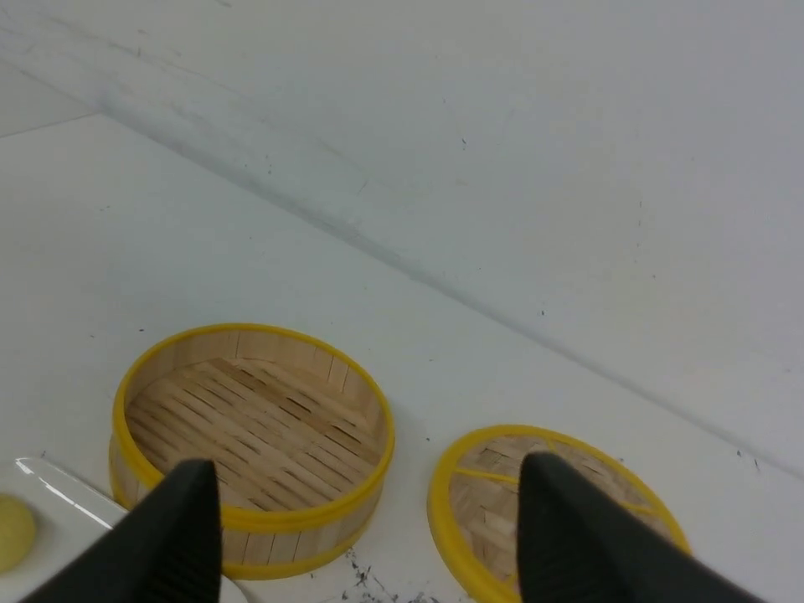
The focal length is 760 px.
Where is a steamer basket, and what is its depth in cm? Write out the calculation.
Location: (241, 394)
Opposite edges: (134, 363), (368, 520)
Size in pixels = √((368 - 134)² + (520 - 363)²) = 282 px
Actual size ≈ 22.5 cm
Depth = focal length · actual size / size in pixels = 760 · 22.5 / 282 = 60.6 cm
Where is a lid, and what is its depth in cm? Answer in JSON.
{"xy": [476, 476], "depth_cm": 64.3}
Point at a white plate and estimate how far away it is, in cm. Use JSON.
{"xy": [77, 513], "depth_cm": 55.7}
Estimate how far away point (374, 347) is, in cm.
80.4
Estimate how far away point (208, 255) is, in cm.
88.9
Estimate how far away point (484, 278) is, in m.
0.890
